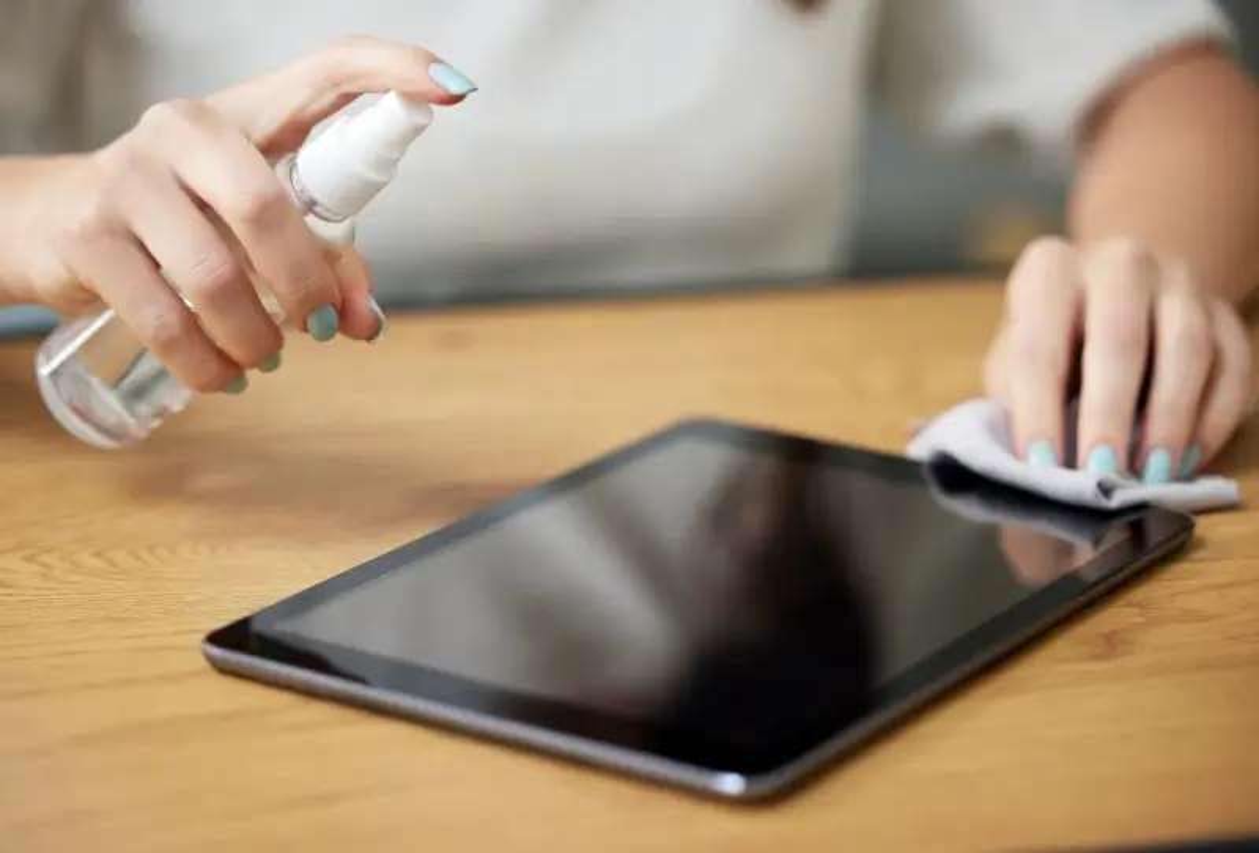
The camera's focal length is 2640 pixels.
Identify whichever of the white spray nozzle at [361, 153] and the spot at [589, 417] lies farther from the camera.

I'd go with the spot at [589, 417].

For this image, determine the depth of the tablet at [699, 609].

That's 72.2 cm.

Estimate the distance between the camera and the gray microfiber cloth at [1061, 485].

About 80.3 cm from the camera.

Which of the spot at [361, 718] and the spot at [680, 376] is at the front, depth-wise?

Looks like the spot at [361, 718].

